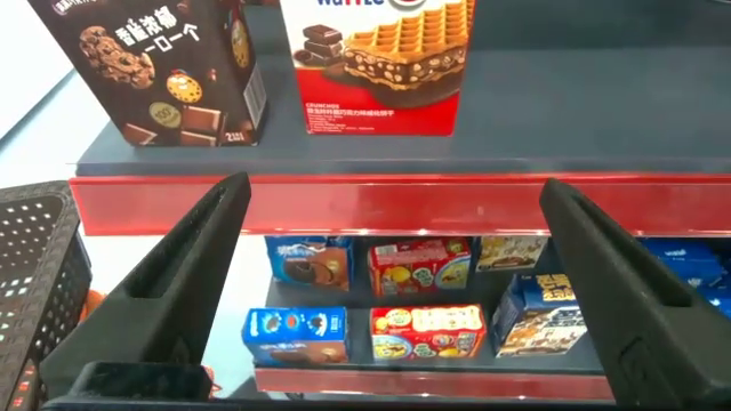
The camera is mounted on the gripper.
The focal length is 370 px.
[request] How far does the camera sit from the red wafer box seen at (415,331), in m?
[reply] Approximately 0.457 m
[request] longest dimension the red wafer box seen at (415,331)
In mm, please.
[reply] Approximately 141 mm
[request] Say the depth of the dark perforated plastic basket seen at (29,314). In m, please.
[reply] Approximately 0.230 m
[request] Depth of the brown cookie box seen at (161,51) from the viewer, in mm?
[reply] Approximately 186 mm
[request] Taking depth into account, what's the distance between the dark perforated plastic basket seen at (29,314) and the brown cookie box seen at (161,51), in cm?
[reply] Approximately 18.5 cm
